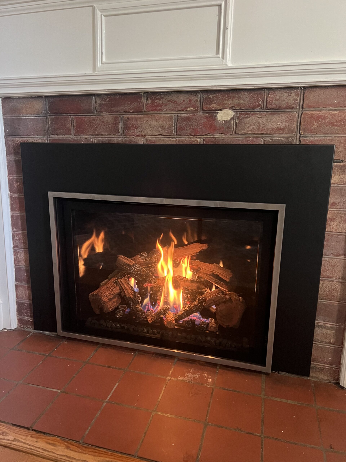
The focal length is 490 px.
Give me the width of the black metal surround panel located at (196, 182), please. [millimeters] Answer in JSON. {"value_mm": 1010}
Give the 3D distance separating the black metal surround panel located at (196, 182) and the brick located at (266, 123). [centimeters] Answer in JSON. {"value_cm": 29.0}
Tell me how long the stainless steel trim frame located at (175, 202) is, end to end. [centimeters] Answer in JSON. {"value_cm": 78.3}
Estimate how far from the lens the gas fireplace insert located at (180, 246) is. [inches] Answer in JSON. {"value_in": 67.9}
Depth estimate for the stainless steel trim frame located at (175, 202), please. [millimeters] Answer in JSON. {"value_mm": 1631}
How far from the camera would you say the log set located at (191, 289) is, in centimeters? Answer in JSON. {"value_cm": 177.7}
